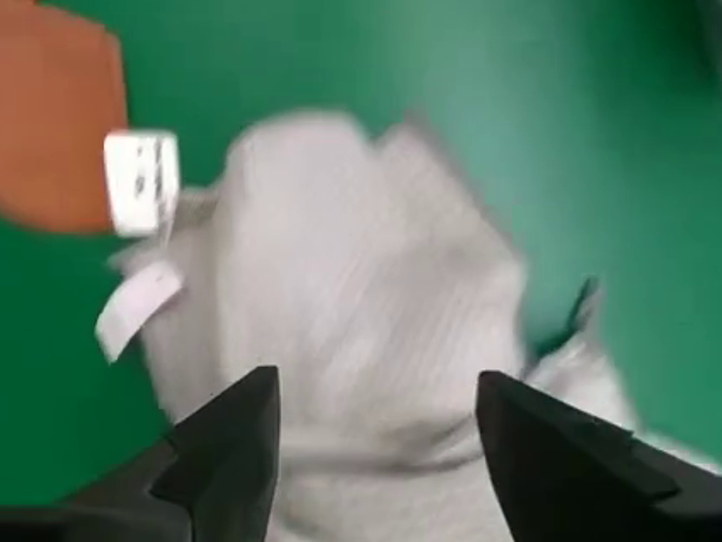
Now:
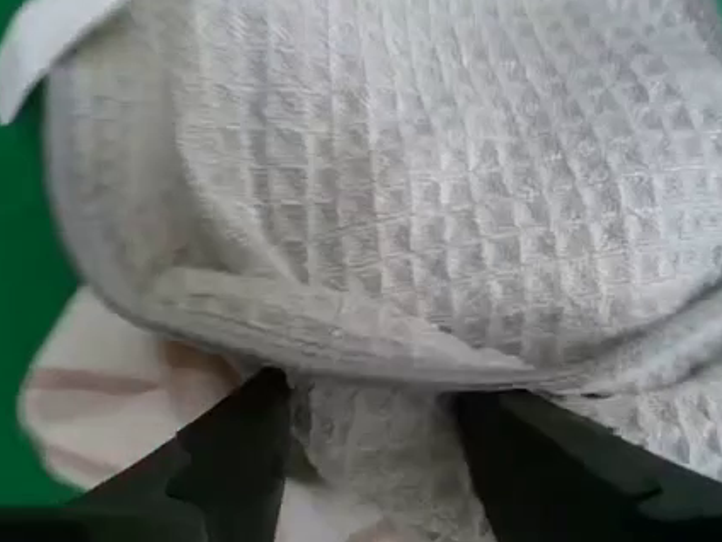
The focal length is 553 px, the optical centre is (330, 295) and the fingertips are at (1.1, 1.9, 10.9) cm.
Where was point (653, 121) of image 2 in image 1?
[464, 310]
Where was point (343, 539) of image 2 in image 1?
out of view
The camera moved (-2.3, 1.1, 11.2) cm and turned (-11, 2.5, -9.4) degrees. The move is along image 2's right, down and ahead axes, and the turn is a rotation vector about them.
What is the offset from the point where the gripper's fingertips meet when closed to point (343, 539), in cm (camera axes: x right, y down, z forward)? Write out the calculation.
Same point in image 1: out of view, so can't triangulate
Estimated depth ≈ 12.4 cm
Right of the camera = (x − centre x) × depth / focal length = (343 − 330) × 12.4 / 553 = 0.3 cm
Down from the camera = (y − centre y) × depth / focal length = (539 − 295) × 12.4 / 553 = 5.5 cm
From the fingertips = (right, down, depth) − fingertips = (0.3, 5.5, 12.4) − (1.1, 1.9, 10.9) = (-0.8, 3.6, 1.5) cm
Between the fingers? no
